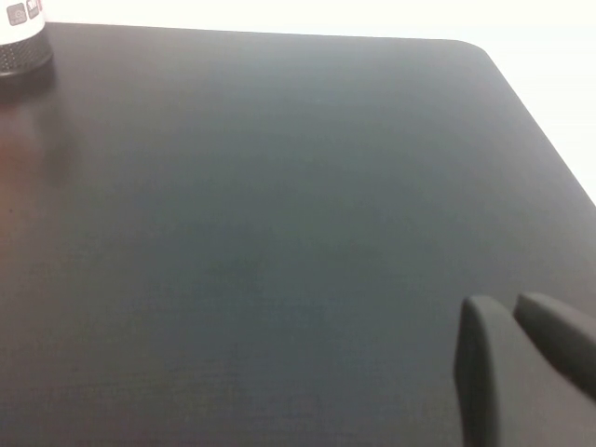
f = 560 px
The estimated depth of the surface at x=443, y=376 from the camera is 27.7 centimetres.
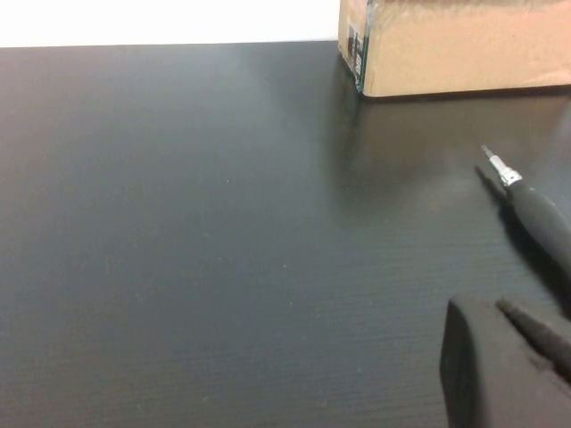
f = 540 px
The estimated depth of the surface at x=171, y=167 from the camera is 38.3 centimetres.
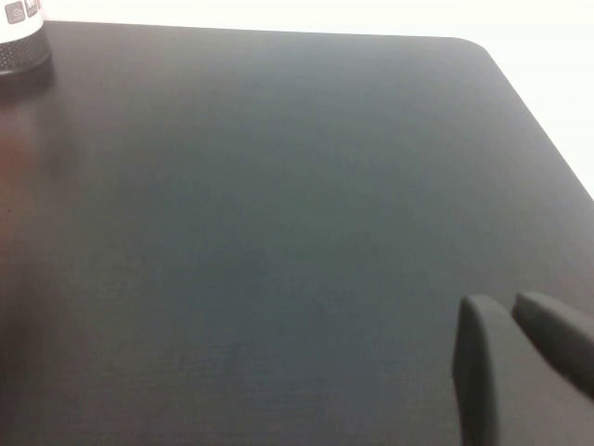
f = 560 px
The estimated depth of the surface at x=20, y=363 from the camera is 25.8 centimetres.
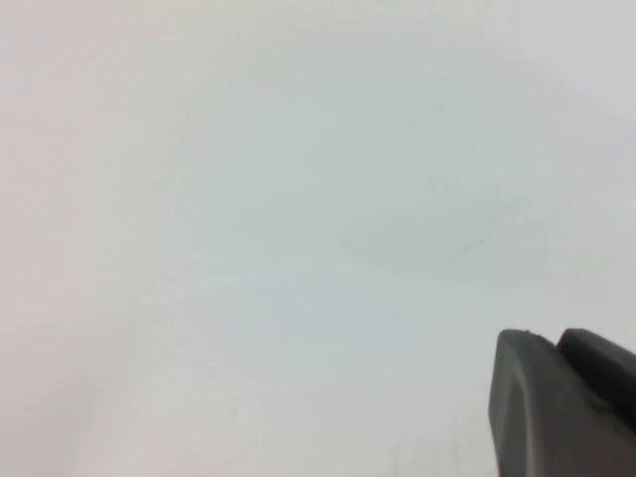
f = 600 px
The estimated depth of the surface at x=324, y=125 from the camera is 35.4 centimetres.
